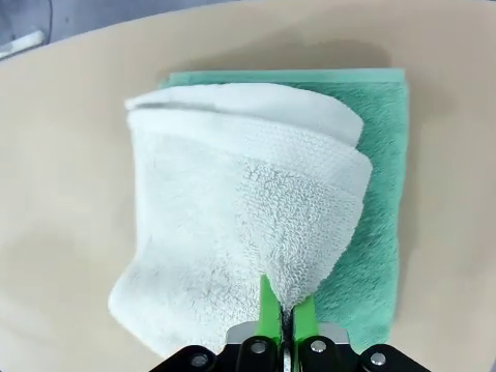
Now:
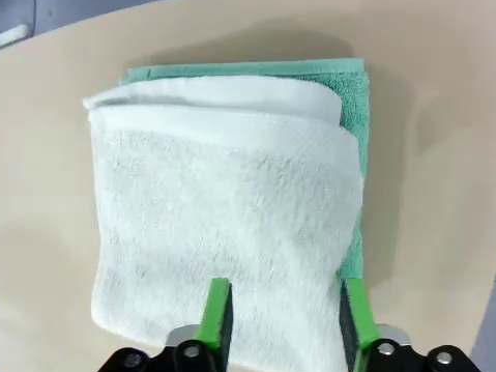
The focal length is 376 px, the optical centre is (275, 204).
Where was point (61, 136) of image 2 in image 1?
[91, 140]
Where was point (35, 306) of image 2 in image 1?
[55, 311]
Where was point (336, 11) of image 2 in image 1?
[375, 23]
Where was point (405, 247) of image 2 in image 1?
[436, 253]
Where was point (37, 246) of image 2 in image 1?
[61, 250]
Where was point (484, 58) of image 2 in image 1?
out of view
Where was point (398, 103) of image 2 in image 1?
[433, 112]
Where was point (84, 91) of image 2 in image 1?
[117, 95]
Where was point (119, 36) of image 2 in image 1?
[156, 41]
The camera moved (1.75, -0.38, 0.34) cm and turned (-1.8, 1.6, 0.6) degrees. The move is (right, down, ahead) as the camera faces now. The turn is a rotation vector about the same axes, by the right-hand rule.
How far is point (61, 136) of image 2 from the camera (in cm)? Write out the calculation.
Match in image 1: (91, 140)
Lens distortion: too large to triangulate
Estimated depth ~ 28.5 cm
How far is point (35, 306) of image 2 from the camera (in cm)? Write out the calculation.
Match in image 1: (55, 311)
Lens distortion: too large to triangulate
Estimated depth ~ 41.2 cm
